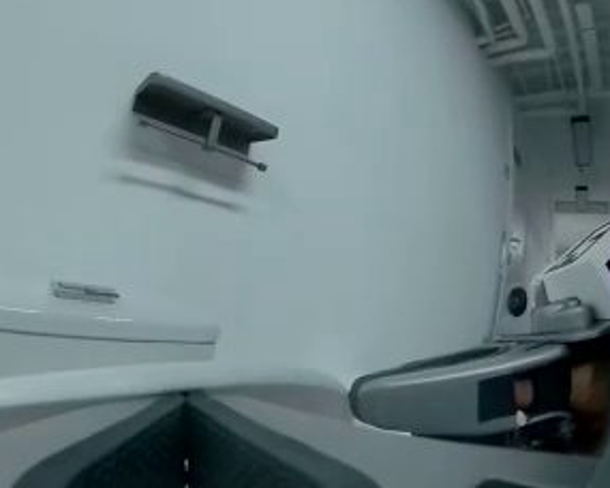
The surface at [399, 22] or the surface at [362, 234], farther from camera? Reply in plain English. That would be the surface at [399, 22].
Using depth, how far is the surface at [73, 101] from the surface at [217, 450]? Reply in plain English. They're about 58.7 centimetres apart.
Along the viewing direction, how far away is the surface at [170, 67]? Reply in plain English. Looks like 55.8 centimetres.
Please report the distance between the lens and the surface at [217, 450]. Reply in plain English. Depth: 8.5 centimetres.
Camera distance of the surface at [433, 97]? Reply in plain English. Around 146.4 centimetres.
